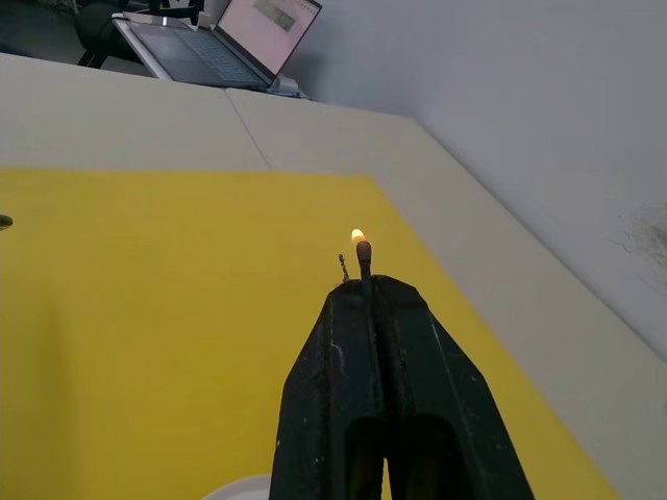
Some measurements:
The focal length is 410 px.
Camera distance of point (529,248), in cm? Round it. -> 56
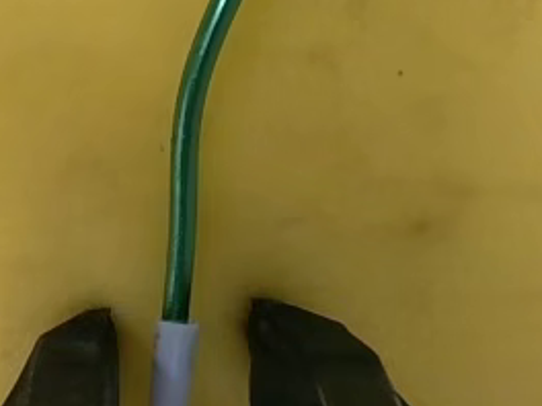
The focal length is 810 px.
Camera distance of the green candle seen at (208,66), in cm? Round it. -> 9
